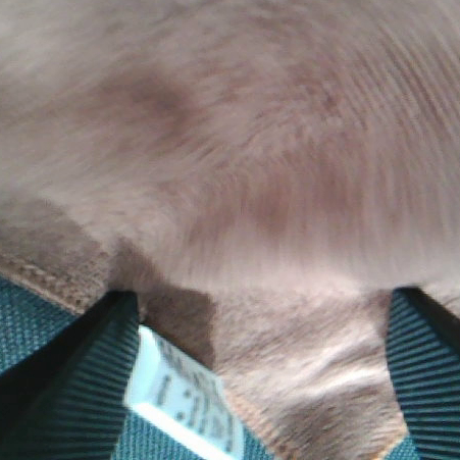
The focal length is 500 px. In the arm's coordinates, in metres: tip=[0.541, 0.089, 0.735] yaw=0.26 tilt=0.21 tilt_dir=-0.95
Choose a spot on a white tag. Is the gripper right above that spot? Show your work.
White tag: pixel (182, 399)
Spot straight below the gripper: (259, 316)
Error right in the image ~ -0.019 m
Error up in the image ~ -0.007 m
Image right, in the arm's axes = (cos(yaw), sin(yaw)) = (cos(0.26), sin(0.26)) = (0.966, 0.257)
Image up, in the arm's axes = (-sin(yaw), cos(yaw)) = (-0.257, 0.966)
Move = error right * image right + error up * image up = -0.019 * (0.966, 0.257) + (-0.007) * (-0.257, 0.966) = (-0.017, -0.012) m
New position = tip + move = (0.541, 0.089) + (-0.017, -0.012) = (0.524, 0.077) m
Length of the move = sqrt((-0.017)**2 + (-0.012)**2) = 0.021 m
Lined up (within 0.02 m)? 0.021 >= 0.02, so no
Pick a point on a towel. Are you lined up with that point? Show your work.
Towel: pixel (274, 155)
Spot straight below the gripper: (259, 316)
Error right in the image ~ 0.001 m
Error up in the image ~ 0.043 m
Image right, in the arm's axes = (cos(yaw), sin(yaw)) = (cos(0.26), sin(0.26)) = (0.966, 0.257)
Image up, in the arm's axes = (-sin(yaw), cos(yaw)) = (-0.257, 0.966)
Move = error right * image right + error up * image up = 0.001 * (0.966, 0.257) + 0.043 * (-0.257, 0.966) = (-0.010, 0.042) m
New position = tip + move = (0.541, 0.089) + (-0.010, 0.042) = (0.531, 0.131) m
Length of the move = sqrt((-0.010)**2 + 0.042**2) = 0.043 m
Lined up (within 0.02 m)? 0.043 >= 0.02, so no
